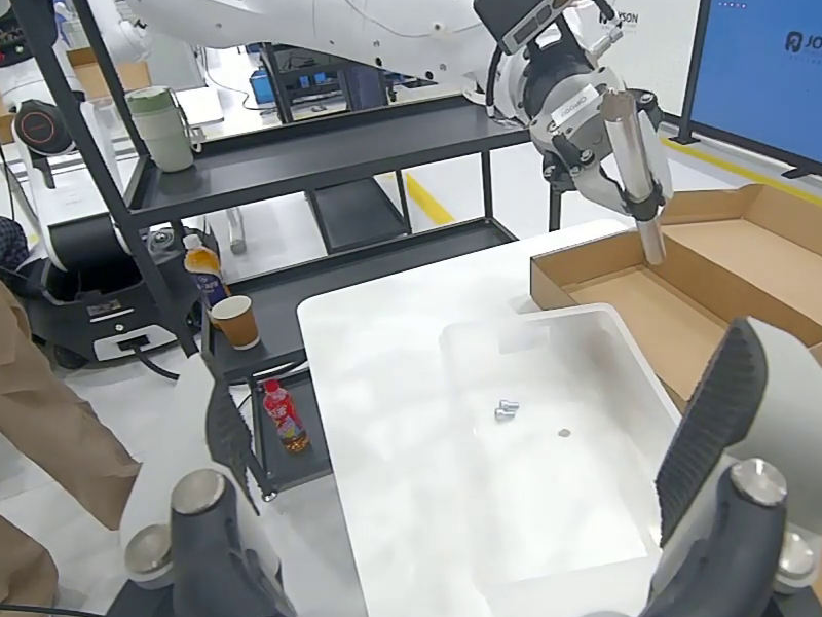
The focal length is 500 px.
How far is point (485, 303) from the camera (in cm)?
68.9
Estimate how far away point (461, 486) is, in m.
0.465
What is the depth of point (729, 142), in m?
2.713
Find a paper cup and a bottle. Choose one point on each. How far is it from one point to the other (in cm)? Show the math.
Paper cup: at (234, 315), depth ≈ 107.4 cm
Bottle: at (279, 405), depth ≈ 117.1 cm
Offset in the image plane ≈ 22.6 cm
Depth offset = 117.1 - 107.4 = 9.7 cm
Distance = √(offset in the image plane² + depth offset²) = √(22.6² + 9.7²) = 24.6 cm
